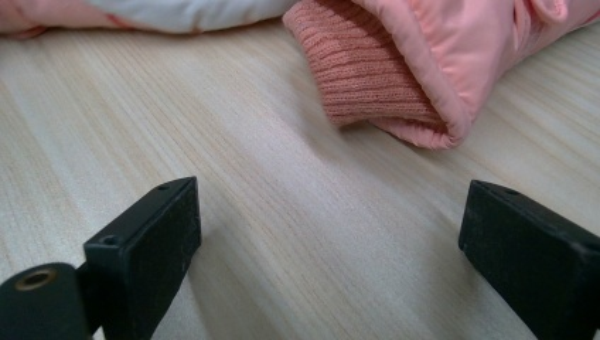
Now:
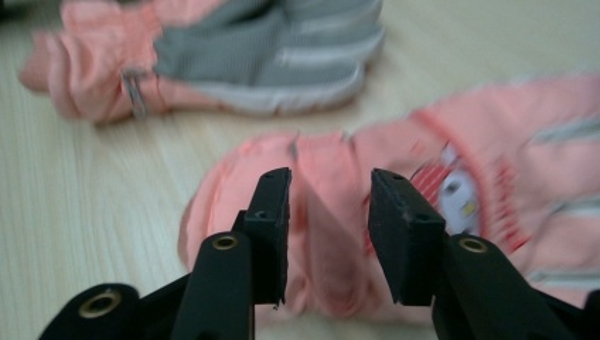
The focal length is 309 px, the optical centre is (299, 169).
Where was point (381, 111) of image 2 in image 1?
hidden
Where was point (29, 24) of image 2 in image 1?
out of view
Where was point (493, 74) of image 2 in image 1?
out of view
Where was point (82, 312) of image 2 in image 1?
on the gripper
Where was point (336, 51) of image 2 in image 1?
out of view
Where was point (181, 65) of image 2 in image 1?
out of view
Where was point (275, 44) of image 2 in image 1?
out of view
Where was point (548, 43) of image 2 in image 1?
out of view
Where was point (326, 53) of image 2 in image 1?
out of view
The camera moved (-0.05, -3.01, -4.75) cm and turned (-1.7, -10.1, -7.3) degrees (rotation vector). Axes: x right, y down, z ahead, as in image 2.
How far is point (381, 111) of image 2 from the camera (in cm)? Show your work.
Same point in image 1: hidden, so can't triangulate
Depth by eye ≈ 18.9 cm
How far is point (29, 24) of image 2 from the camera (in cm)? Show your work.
Same point in image 1: out of view, so can't triangulate
Depth by eye ≈ 27.0 cm
